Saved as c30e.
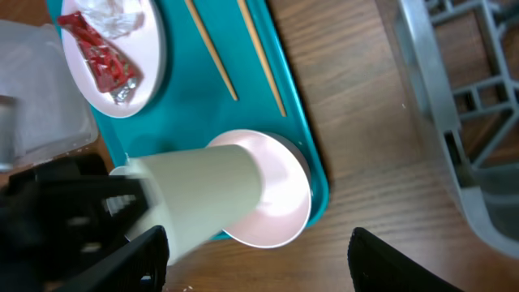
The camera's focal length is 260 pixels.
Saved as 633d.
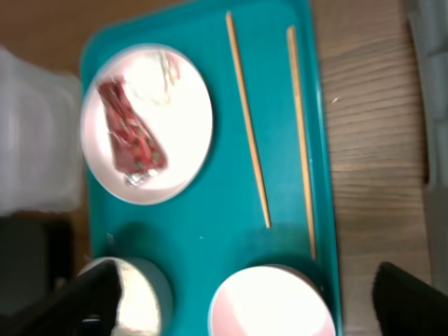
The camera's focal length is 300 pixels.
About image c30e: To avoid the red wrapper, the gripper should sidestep right.
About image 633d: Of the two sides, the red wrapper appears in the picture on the left.
